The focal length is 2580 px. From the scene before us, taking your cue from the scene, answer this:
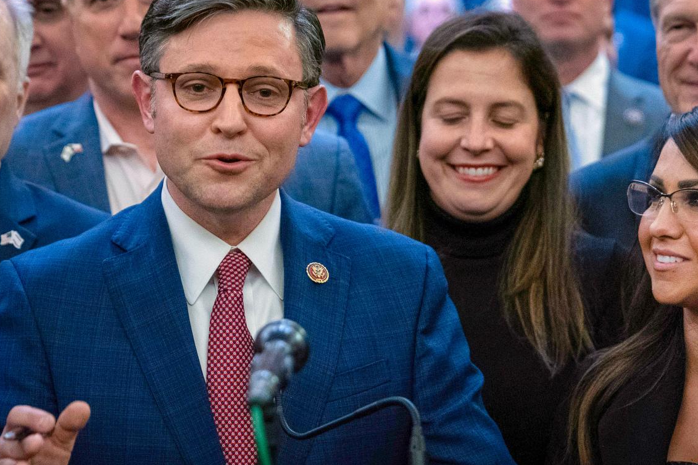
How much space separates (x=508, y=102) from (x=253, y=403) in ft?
12.6

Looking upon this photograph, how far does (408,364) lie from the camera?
17.8 feet

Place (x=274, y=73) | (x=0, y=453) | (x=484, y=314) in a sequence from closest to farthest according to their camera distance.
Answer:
(x=0, y=453) → (x=274, y=73) → (x=484, y=314)

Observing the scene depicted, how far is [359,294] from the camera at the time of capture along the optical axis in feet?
18.0

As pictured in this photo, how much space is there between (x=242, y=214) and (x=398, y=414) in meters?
0.53

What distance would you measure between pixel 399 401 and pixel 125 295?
44.9 inches

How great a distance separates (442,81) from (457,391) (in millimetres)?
1821

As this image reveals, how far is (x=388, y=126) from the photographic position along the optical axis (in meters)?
9.01

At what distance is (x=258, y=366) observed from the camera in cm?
350

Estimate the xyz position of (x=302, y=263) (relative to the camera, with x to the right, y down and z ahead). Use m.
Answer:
(-0.10, 0.07, 5.44)

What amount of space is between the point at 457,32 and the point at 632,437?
159 centimetres

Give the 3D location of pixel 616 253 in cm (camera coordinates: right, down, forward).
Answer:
(74, 6, 712)

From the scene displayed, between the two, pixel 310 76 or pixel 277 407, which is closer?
pixel 277 407

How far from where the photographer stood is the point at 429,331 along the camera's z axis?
555 cm

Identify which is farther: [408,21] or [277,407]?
[408,21]

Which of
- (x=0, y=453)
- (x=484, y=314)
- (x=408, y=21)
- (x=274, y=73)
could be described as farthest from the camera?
(x=408, y=21)

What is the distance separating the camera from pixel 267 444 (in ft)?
11.5

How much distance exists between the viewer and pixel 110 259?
531 cm

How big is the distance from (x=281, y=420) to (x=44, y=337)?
1077 millimetres

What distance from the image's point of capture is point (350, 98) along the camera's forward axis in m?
8.97

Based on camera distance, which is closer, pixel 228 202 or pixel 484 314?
pixel 228 202

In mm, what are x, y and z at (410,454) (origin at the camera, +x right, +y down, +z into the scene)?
(102, 371, 4302)

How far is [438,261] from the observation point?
225 inches
